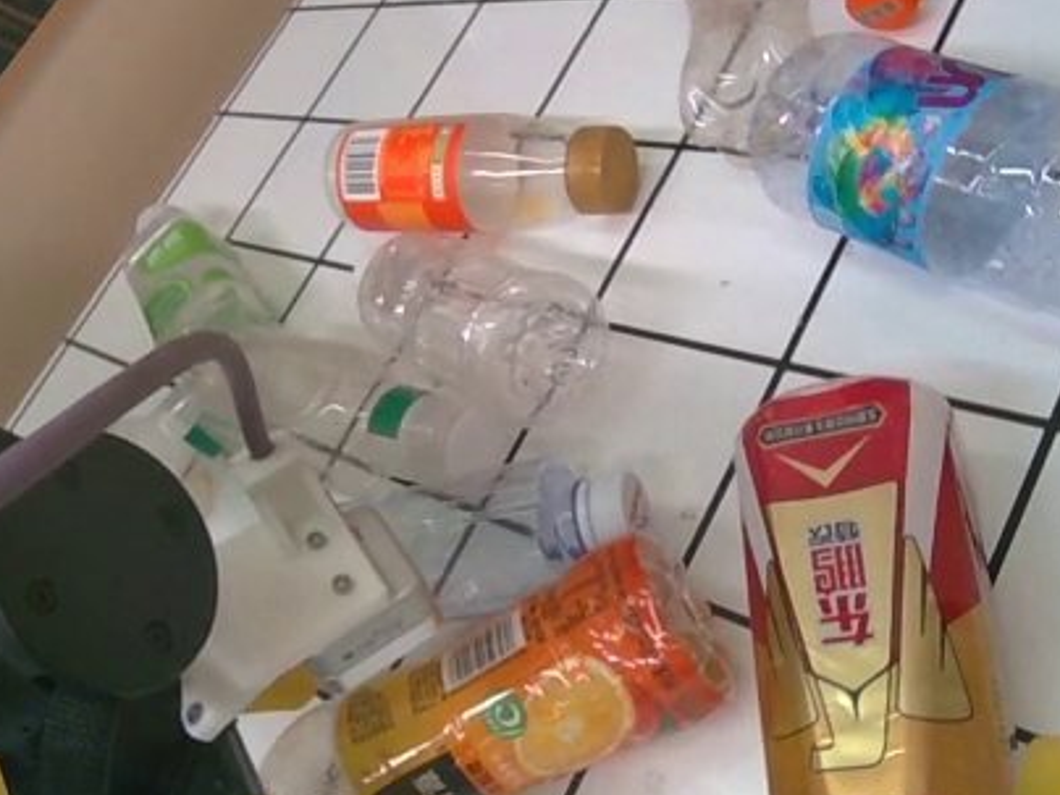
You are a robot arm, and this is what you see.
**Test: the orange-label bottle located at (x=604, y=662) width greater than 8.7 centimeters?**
No

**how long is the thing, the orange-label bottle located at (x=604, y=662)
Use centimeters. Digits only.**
12.7

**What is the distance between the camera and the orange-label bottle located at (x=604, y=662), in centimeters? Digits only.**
30.9

